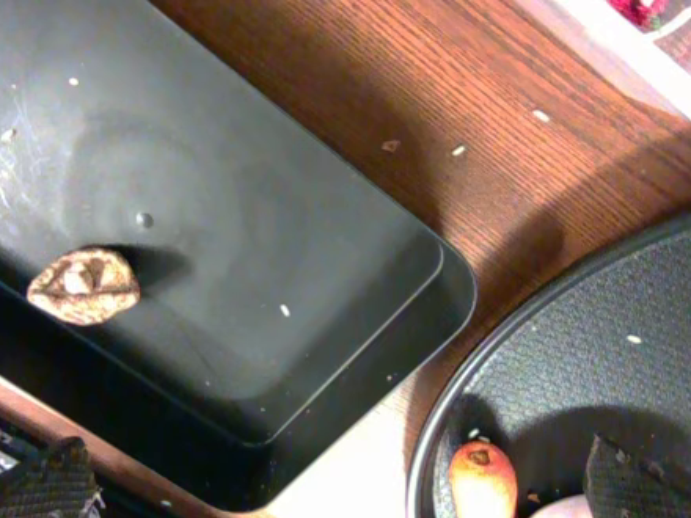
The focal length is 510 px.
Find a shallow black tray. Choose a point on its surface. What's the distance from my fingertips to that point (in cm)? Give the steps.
Where the fingertips would meet: pixel (338, 464), depth ≈ 9.5 cm
Shallow black tray: pixel (71, 123), depth ≈ 22.7 cm
Forward = object depth - fingertip depth = 22.7 - 9.5 = 13.2 cm
Right of the fingertips ≈ -12.1 cm
Down from the fingertips ≈ -10.6 cm
Straight-line distance = √(forward² + right² + down²) = √(13.2² + (-12.1)² + (-10.6)²) = 20.8 cm
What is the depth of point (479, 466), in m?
0.263
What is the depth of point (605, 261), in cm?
22.4
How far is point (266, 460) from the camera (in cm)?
28.4
